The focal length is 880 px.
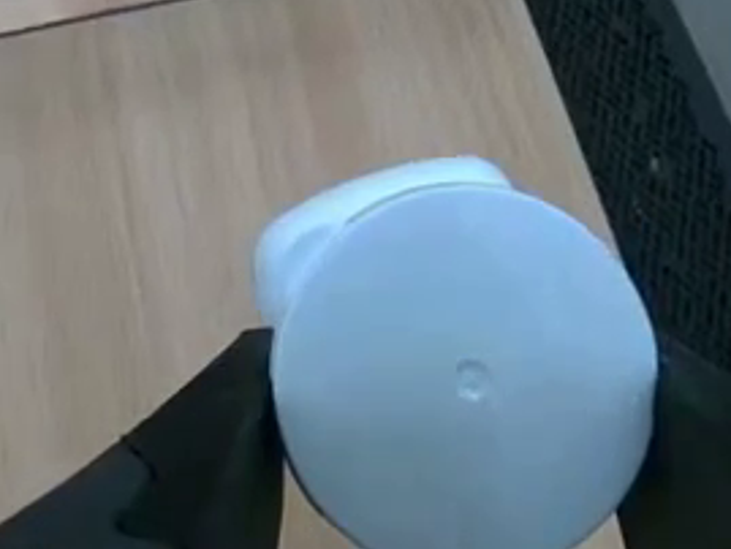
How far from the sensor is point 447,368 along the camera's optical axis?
9.1 cm

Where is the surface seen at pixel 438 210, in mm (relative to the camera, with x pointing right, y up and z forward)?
(7, 7, 91)

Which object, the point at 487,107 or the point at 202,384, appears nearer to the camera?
the point at 202,384

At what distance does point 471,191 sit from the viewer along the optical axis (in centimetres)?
9.1

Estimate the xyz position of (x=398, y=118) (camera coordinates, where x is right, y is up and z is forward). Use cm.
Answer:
(0.8, 3.8, 21.3)

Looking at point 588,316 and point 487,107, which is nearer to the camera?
point 588,316

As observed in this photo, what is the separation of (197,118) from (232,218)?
2.7 centimetres

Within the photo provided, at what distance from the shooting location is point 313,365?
3.56 inches

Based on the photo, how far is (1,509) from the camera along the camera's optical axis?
183mm

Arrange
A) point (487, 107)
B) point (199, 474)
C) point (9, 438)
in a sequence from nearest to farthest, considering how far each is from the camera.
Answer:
1. point (199, 474)
2. point (9, 438)
3. point (487, 107)

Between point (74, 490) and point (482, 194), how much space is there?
4.8cm

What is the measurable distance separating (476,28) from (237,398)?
16.0 cm

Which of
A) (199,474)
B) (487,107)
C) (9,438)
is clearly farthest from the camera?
(487,107)

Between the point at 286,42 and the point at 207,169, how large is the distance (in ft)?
0.128

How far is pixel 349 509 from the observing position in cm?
9.0

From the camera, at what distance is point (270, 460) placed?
0.311 feet

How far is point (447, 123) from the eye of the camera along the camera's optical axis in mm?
214

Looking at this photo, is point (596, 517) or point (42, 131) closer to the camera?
point (596, 517)

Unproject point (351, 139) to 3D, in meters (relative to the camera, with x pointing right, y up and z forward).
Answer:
(-0.003, 0.032, 0.211)

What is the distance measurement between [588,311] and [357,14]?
0.485 feet

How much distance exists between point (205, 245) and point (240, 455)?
0.410ft

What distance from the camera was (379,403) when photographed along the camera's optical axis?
0.297ft

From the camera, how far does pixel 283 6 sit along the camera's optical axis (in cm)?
21.8
